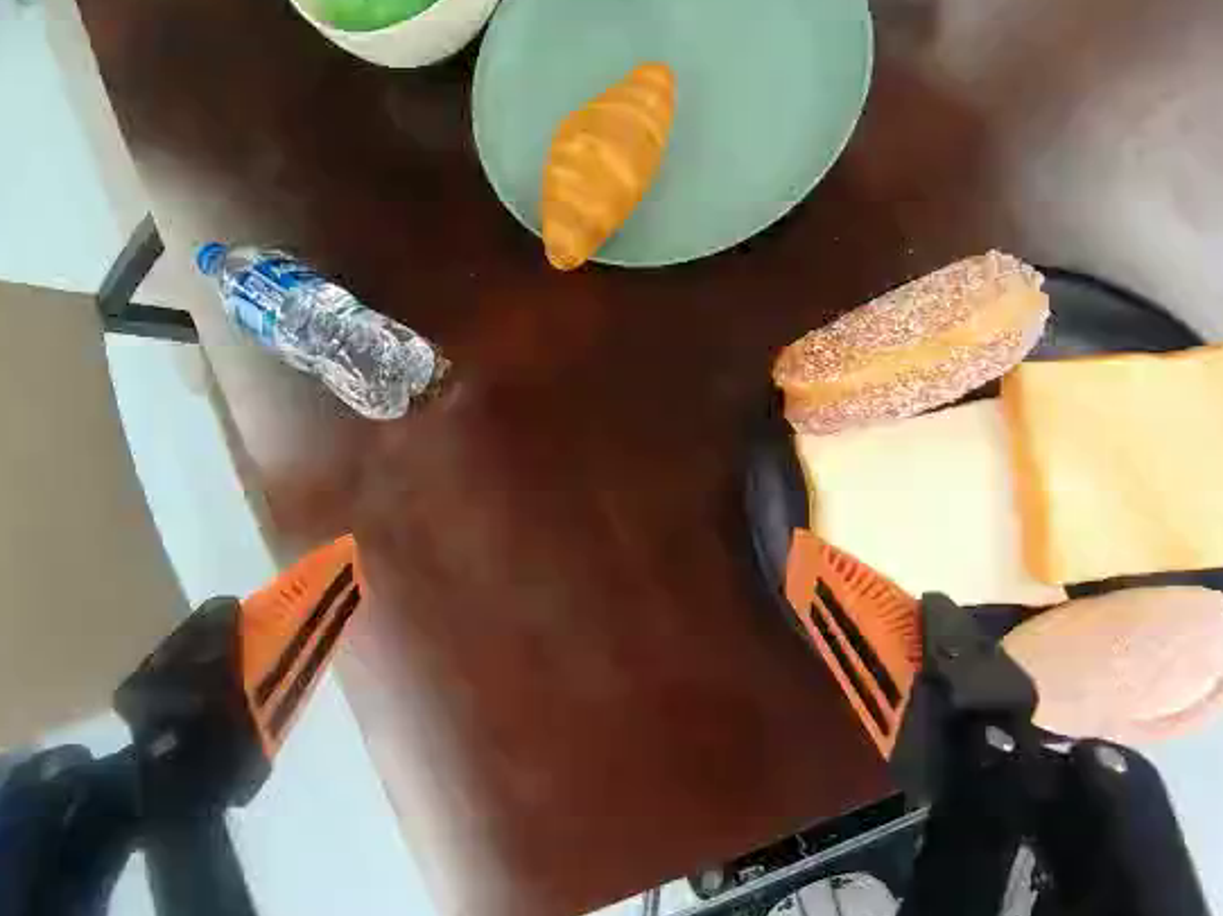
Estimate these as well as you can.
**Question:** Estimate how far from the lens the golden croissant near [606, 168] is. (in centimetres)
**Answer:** Around 31.5 centimetres

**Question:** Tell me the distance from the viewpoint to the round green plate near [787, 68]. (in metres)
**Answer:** Around 0.339 metres

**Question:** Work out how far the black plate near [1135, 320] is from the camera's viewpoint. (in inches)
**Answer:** Around 10.9 inches

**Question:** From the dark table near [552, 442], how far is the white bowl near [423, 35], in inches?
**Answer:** Around 11.2 inches

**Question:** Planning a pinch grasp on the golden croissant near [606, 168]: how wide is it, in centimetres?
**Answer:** Around 6.4 centimetres

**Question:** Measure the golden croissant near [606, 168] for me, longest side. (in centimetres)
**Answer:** Around 13.1 centimetres

